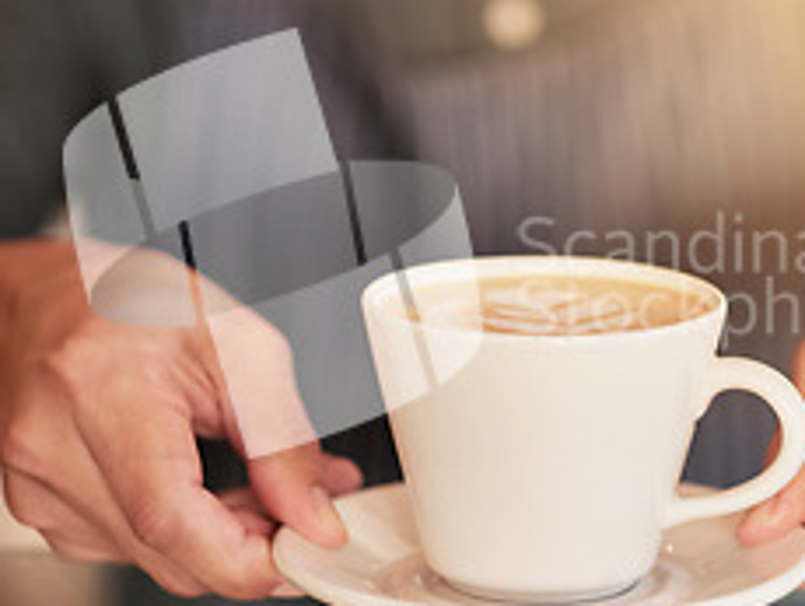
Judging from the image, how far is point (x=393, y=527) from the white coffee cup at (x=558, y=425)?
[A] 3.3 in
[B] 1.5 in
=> A
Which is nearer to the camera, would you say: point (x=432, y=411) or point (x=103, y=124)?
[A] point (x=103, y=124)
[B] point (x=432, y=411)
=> B
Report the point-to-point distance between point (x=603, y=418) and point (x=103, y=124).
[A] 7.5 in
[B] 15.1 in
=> B
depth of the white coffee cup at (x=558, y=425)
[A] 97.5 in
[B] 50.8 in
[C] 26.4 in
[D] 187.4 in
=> C
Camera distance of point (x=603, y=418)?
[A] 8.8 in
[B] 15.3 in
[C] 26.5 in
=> C
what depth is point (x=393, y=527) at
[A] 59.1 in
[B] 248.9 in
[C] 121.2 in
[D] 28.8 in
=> D
